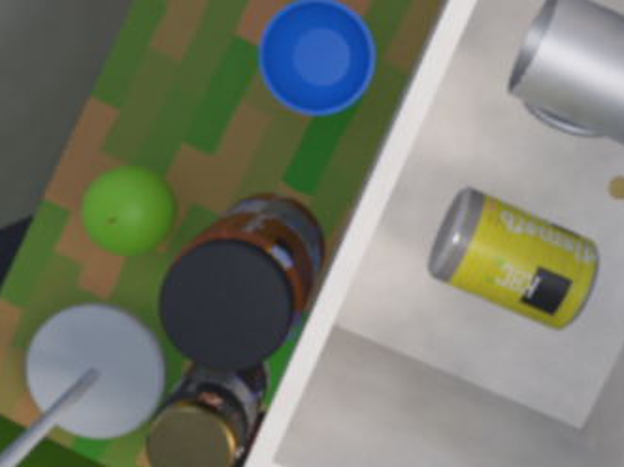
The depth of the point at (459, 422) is 0.531 m.
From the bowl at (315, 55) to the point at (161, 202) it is 0.162 m.
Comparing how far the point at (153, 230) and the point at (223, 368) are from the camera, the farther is the point at (153, 230).
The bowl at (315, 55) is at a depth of 0.561 m.
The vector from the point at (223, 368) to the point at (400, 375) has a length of 0.160 m.
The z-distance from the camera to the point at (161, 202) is 0.560 m.
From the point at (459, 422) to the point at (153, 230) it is 0.264 m.
